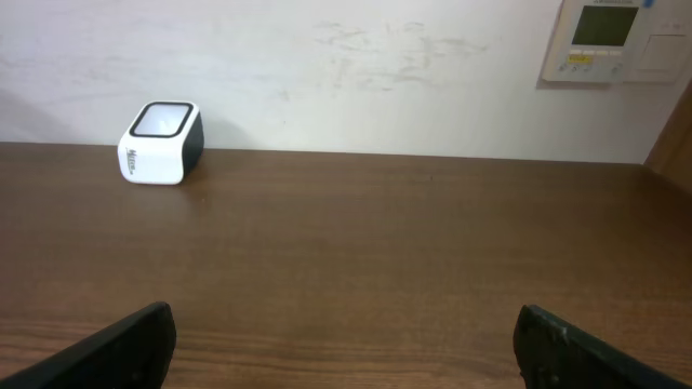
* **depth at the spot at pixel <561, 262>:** 38.8 cm.
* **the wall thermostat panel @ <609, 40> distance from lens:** 53.3 cm.
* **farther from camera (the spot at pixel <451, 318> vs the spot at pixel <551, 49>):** The spot at pixel <551, 49>.
